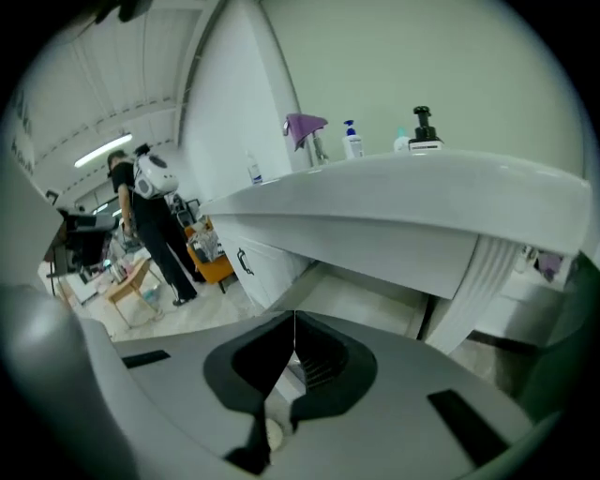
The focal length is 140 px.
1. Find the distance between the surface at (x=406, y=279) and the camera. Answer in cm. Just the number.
13.1
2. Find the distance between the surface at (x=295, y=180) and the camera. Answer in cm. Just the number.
13.6
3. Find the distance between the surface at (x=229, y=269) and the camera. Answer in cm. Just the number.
120.5
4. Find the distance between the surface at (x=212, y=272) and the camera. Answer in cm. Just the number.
110.2
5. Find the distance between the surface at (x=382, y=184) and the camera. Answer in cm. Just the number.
8.3
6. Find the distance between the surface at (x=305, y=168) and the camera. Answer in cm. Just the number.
83.6
